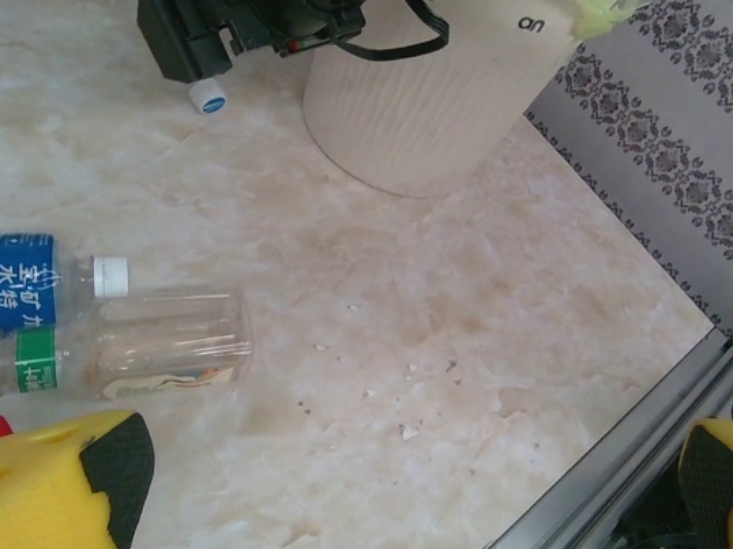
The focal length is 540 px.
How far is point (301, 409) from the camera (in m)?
0.400
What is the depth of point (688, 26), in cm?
68.2
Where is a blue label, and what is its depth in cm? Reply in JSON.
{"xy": [26, 292], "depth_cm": 31.8}
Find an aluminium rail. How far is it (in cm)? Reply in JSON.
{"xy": [639, 446], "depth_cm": 51.3}
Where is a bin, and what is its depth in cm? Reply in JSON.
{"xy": [435, 91], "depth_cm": 46.8}
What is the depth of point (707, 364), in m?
0.636
